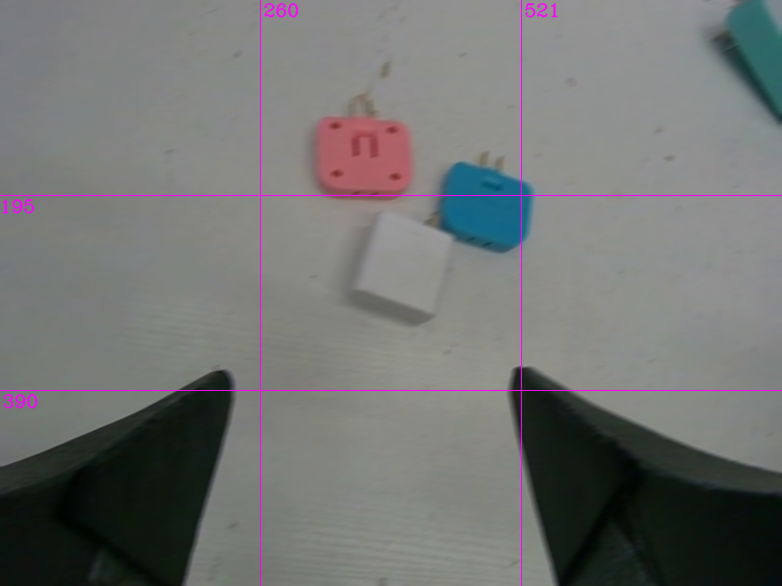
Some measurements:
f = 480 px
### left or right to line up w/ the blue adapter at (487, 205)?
From what I can see, right.

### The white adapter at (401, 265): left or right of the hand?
The white adapter at (401, 265)? right.

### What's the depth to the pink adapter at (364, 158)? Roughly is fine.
It's about 321 mm away.

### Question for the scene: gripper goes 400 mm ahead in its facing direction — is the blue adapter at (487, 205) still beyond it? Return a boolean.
false

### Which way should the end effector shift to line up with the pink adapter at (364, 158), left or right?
From what I can see, left.

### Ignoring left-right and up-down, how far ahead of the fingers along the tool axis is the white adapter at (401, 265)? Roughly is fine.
129 mm or so.

